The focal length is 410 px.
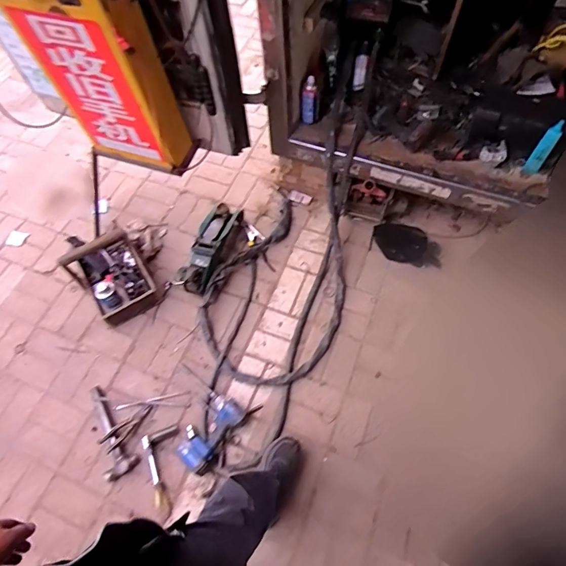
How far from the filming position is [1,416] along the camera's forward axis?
1.358 meters

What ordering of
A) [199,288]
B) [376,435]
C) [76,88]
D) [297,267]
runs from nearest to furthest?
[76,88], [376,435], [199,288], [297,267]

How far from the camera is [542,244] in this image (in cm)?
158.7

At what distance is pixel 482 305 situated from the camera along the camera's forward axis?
1506 mm

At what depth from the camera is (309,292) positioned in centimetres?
157.1

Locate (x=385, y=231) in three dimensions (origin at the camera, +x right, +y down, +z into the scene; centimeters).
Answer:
(41.8, -21.0, 165.6)

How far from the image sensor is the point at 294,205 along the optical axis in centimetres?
173.3

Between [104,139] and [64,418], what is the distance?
94.7 centimetres

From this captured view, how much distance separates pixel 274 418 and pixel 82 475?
0.624 metres

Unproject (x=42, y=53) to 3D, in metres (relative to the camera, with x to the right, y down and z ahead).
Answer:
(-0.663, -0.632, 1.118)

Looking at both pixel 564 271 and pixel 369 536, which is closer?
pixel 369 536

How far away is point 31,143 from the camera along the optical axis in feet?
5.968

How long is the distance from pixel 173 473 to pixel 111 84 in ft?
3.799

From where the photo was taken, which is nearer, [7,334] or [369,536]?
[369,536]

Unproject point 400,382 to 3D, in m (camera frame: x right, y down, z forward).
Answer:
(0.409, 0.345, 1.409)

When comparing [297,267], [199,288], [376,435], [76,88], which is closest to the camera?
[76,88]

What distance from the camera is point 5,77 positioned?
1941 mm

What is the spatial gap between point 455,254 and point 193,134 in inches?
43.11

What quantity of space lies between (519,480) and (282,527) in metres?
0.726

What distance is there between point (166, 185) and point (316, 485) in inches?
52.04

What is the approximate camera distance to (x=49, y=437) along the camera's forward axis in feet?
4.330

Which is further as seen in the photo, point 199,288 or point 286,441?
point 199,288

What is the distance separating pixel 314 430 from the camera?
1.354m
